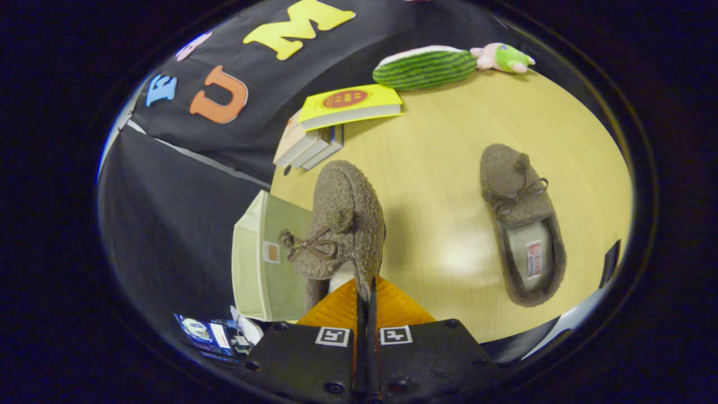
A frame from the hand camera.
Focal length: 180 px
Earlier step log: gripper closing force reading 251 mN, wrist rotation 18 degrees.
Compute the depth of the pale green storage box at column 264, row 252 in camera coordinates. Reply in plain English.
About 26.7 cm.

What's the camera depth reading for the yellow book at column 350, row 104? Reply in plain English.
Estimated at 40.6 cm.

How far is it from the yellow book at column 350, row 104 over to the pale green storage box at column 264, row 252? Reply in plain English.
Around 44.1 cm.

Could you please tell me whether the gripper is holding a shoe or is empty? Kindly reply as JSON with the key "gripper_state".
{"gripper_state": "holding a shoe"}

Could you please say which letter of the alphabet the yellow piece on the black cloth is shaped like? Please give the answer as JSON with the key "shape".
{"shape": "letter M"}

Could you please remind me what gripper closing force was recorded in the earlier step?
It was 251 mN.

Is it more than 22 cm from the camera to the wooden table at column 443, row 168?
Yes.

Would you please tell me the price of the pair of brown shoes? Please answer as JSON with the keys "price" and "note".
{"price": null, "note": "The price cannot be told from the photo."}

